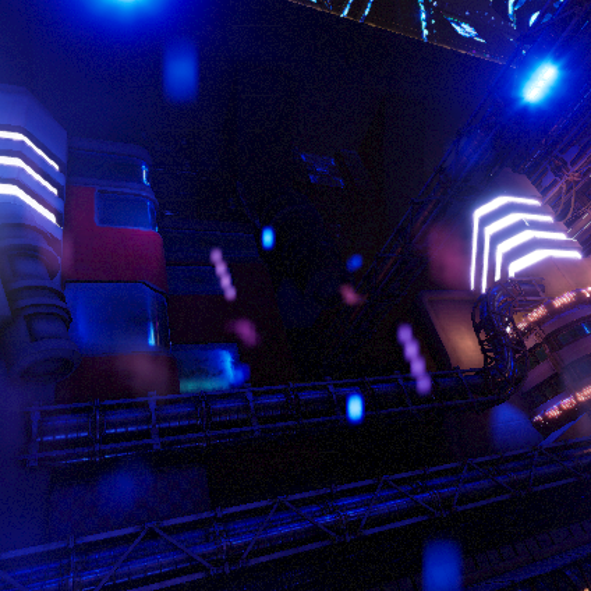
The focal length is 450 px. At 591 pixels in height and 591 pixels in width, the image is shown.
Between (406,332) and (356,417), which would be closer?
(356,417)

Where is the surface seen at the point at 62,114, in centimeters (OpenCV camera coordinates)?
(-2835, -2193, 5578)

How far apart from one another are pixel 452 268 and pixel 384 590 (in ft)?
125

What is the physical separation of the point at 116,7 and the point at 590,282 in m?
61.9

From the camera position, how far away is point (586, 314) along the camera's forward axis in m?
37.0

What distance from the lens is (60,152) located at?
1279 inches

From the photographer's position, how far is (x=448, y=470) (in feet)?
75.0

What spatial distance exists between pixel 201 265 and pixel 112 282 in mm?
14017

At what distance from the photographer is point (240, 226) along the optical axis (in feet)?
155

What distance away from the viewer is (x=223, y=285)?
41.8 m

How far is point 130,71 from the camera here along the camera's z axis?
2445 inches

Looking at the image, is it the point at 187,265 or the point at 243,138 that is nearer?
the point at 187,265

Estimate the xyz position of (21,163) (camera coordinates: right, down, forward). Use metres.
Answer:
(-17.12, -8.23, 28.66)

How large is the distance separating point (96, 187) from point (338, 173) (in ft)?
171

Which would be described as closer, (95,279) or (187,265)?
(95,279)

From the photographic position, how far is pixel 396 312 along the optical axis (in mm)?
70715

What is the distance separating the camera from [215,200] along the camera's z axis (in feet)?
215

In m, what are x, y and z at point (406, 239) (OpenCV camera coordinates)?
(7.33, -3.70, 29.33)

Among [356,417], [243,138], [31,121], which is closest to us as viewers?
[356,417]

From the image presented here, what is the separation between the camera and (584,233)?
56.6 meters

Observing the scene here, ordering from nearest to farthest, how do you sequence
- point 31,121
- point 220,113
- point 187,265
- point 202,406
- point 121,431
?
1. point 121,431
2. point 202,406
3. point 31,121
4. point 187,265
5. point 220,113

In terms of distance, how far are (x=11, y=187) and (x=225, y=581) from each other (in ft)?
80.5

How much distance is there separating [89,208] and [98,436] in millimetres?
17341
